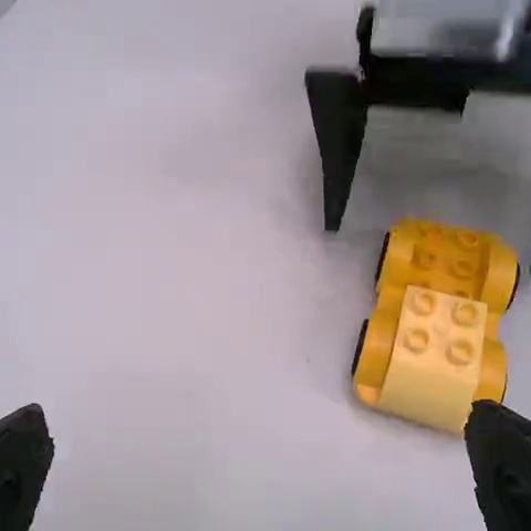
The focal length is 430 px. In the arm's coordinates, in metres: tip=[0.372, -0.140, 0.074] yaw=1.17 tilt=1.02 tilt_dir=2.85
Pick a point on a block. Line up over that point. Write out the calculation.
Block: at (436, 354)
Going straight down, the gripper lands at: (304, 478)
Gap right in the image ≈ 0.057 m
Gap up in the image ≈ 0.038 m
Image right, in the arm's axes = (cos(yaw), sin(yaw)) = (cos(1.17), sin(1.17)) = (0.390, 0.921)
Image up, in the arm's axes = (-sin(yaw), cos(yaw)) = (-0.921, 0.390)
Move = gap right × image right + gap up × image up = 0.057 × (0.390, 0.921) + 0.038 × (-0.921, 0.390) = (-0.013, 0.067) m
Target = tip + move = (0.372, -0.140) + (-0.013, 0.067) = (0.359, -0.073) m
Distance to move = √((-0.013)² + 0.067²) = 0.068 m
Already lined up (within 0.02 m)? 0.068 ≥ 0.02, so no
